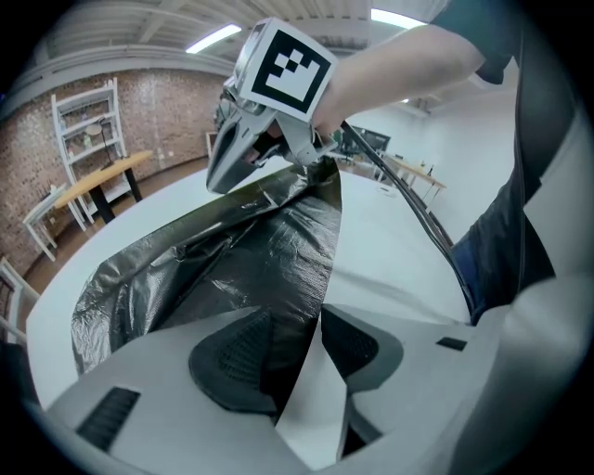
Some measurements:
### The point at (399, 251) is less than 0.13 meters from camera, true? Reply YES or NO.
NO

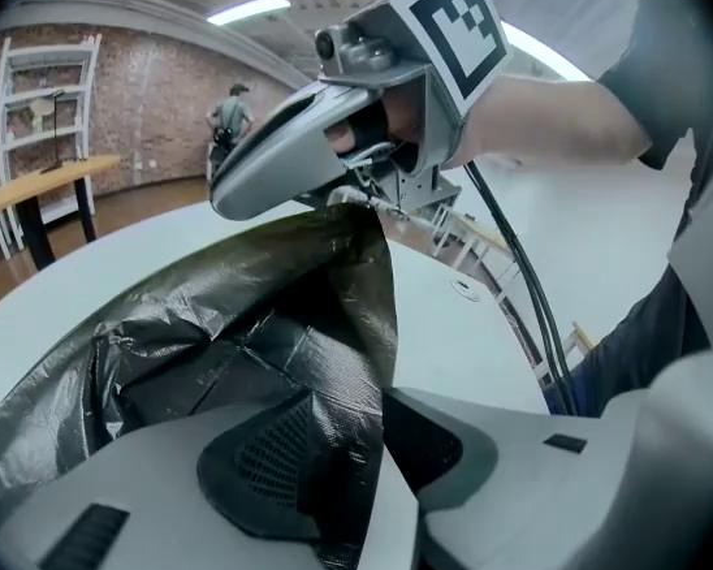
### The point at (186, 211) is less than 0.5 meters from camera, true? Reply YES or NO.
YES

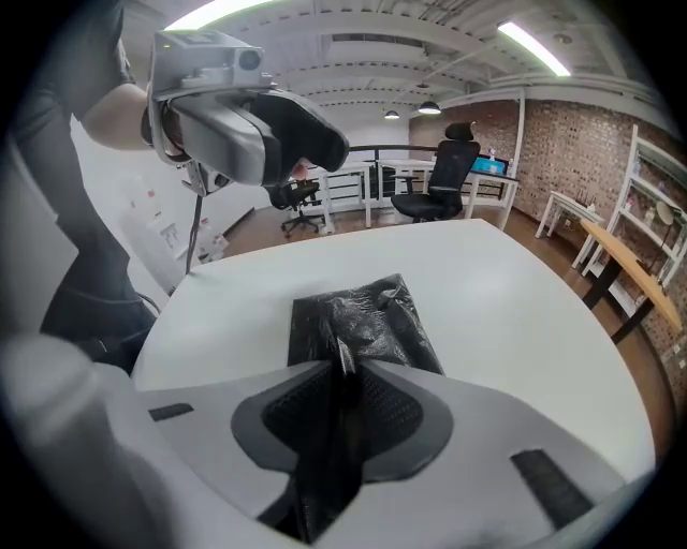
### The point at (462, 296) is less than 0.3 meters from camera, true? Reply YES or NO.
YES

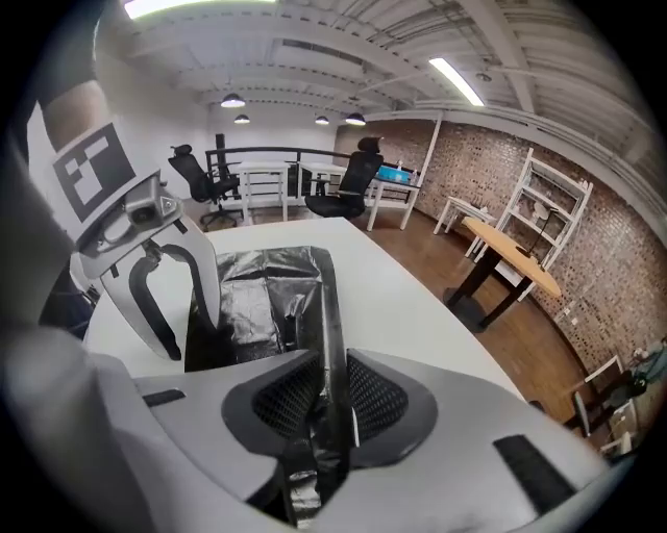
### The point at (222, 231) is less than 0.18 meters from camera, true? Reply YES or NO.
NO

